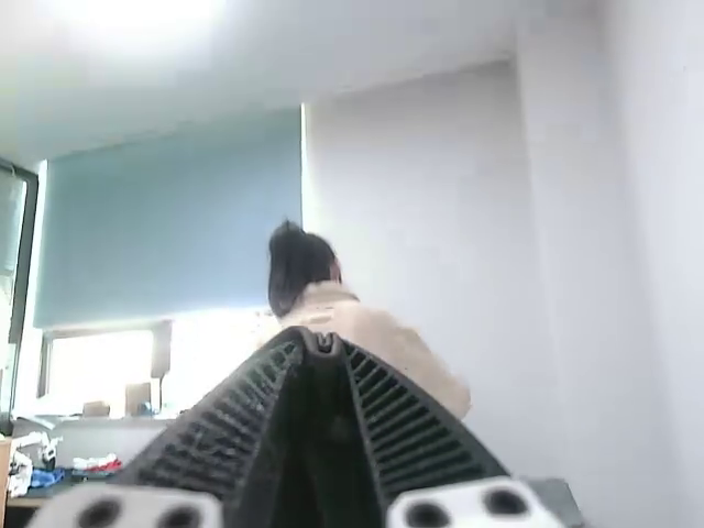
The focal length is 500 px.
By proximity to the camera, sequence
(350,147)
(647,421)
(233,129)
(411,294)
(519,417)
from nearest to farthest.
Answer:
1. (647,421)
2. (519,417)
3. (411,294)
4. (350,147)
5. (233,129)

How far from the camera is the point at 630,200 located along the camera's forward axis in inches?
66.01

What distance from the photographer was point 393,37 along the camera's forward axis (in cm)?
197.8

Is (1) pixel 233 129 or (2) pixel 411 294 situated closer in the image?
(2) pixel 411 294

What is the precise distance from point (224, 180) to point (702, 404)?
2.107m

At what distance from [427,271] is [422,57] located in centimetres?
89.6

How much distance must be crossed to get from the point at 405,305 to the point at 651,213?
0.897 meters

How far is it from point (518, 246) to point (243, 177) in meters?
1.345

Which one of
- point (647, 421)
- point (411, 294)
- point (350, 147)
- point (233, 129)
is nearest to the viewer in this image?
point (647, 421)

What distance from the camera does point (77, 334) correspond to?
2658mm

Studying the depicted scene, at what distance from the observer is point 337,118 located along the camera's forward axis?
91.02 inches

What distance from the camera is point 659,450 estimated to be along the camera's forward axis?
61.06 inches

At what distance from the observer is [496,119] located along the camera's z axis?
81.03 inches

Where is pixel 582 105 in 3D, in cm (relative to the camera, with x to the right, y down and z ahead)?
(83.7, -54.6, 178.5)

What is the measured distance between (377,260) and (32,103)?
1770 millimetres

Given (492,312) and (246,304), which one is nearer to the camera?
(492,312)

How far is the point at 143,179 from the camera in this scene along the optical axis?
2688 mm

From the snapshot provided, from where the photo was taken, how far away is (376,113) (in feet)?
7.373

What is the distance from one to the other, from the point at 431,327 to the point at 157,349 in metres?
1.385

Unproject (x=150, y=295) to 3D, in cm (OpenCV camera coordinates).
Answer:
(-99.7, 18.5, 254.5)

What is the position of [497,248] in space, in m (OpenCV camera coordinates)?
(0.585, -0.042, 1.938)

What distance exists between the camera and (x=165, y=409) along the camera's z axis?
240.9 centimetres
